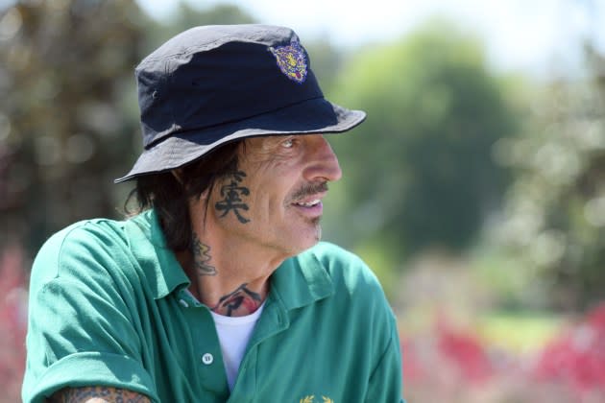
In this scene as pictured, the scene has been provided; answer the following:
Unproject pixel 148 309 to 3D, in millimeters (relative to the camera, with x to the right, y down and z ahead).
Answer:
(-346, 242, 3881)

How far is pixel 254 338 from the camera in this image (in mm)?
4016

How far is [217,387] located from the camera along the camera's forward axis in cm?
388

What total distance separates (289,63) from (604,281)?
21.2m

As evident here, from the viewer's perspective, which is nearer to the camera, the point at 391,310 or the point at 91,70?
the point at 391,310

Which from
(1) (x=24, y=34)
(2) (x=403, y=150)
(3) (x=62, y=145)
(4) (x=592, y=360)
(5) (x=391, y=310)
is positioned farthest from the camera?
(2) (x=403, y=150)

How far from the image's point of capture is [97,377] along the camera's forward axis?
10.9 feet

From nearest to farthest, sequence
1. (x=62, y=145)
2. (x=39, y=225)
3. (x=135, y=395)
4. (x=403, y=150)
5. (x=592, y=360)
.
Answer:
(x=135, y=395) < (x=592, y=360) < (x=62, y=145) < (x=39, y=225) < (x=403, y=150)

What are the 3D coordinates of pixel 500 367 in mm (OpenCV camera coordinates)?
(1395, 1172, 12180)

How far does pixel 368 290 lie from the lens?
4453 millimetres

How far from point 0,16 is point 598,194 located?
8761 mm

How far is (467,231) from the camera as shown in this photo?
49.9m

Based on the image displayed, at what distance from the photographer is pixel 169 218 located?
4250 mm

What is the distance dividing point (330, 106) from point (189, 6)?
32.1m

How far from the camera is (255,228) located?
13.6 ft

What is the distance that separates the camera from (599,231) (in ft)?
77.8

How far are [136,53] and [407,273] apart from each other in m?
15.1

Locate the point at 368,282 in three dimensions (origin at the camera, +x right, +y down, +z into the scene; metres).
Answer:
(0.17, 0.21, 4.48)

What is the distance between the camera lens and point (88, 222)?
4039 millimetres

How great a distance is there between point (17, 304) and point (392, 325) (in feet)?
17.0

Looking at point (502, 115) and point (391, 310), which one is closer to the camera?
point (391, 310)

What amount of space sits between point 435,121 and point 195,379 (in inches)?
1847

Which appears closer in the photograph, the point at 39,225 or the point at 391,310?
the point at 391,310
